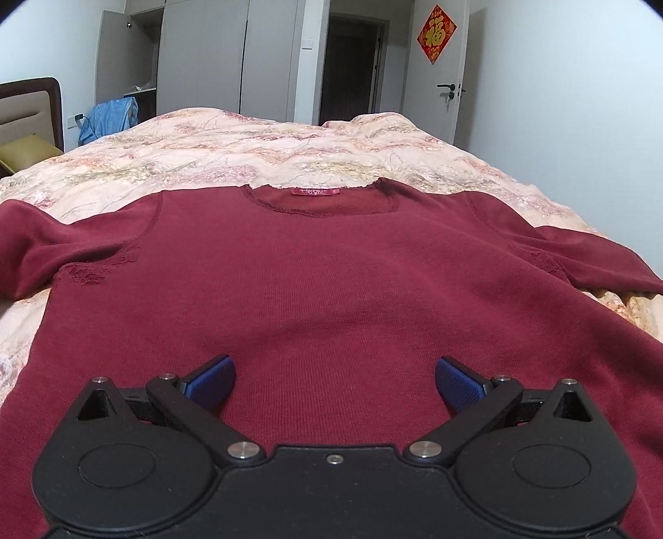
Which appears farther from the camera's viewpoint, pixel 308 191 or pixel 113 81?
pixel 113 81

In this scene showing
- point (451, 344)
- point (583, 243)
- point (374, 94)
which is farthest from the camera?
point (374, 94)

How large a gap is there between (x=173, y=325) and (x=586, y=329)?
23.1 centimetres

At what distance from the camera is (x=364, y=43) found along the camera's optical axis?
331.7 centimetres

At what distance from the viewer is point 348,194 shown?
0.350 metres

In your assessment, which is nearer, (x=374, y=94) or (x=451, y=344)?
(x=451, y=344)

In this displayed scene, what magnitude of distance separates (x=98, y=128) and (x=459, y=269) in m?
2.753

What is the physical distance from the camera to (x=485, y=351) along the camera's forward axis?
0.464 ft

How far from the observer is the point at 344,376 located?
12.5 centimetres

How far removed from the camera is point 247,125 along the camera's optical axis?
3.750 feet

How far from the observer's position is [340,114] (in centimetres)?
379.1

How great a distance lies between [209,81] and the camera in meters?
2.102

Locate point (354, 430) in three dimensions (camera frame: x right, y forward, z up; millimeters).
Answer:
(6, 103, -53)

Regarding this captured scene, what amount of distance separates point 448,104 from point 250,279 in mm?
2263

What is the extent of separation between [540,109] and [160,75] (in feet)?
9.857

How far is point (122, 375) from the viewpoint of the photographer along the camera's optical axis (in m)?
0.109

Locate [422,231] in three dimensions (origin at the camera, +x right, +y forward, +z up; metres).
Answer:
(0.071, 0.248, 0.042)

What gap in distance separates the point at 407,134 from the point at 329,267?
0.886m

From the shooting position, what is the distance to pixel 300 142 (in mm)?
734

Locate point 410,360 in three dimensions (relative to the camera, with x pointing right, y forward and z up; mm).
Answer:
(33, 134, -35)

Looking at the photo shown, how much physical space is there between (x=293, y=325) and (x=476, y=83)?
105.49 inches

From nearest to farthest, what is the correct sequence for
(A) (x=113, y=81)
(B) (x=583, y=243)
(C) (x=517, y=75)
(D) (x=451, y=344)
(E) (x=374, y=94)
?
(D) (x=451, y=344)
(B) (x=583, y=243)
(C) (x=517, y=75)
(A) (x=113, y=81)
(E) (x=374, y=94)

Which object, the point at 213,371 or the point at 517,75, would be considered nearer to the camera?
the point at 213,371
